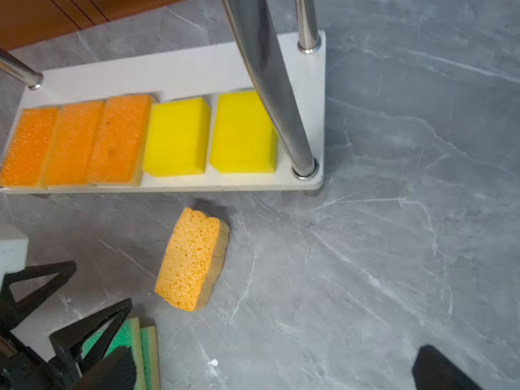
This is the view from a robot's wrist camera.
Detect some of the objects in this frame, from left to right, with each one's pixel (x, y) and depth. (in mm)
orange sponge: [77, 124]; 385 mm
orange sponge: [116, 159]; 352 mm
yellow sponge: [177, 137]; 331 mm
yellow sponge: [193, 260]; 349 mm
yellow sponge: [244, 139]; 304 mm

